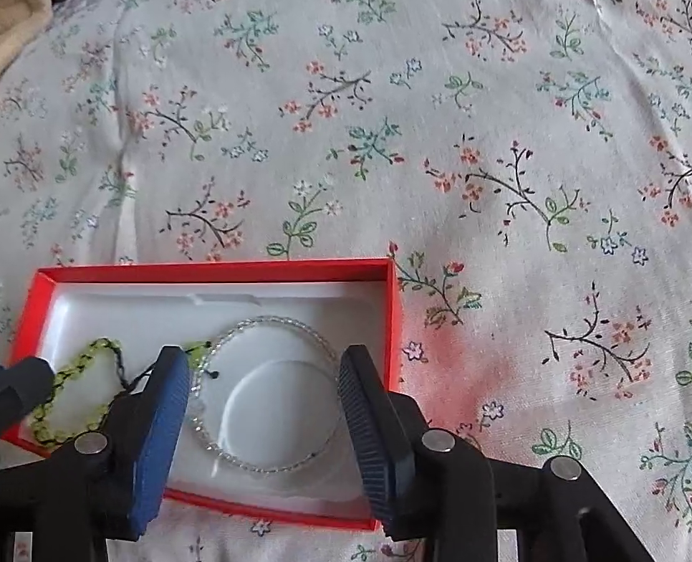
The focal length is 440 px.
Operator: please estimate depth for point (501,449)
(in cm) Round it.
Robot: 16cm.
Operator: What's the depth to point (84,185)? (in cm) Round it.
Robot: 28cm.
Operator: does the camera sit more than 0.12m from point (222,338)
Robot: Yes.
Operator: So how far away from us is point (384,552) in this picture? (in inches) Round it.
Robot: 6in.
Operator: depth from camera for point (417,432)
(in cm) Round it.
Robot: 9cm.
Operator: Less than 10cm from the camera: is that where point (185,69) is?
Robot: No.
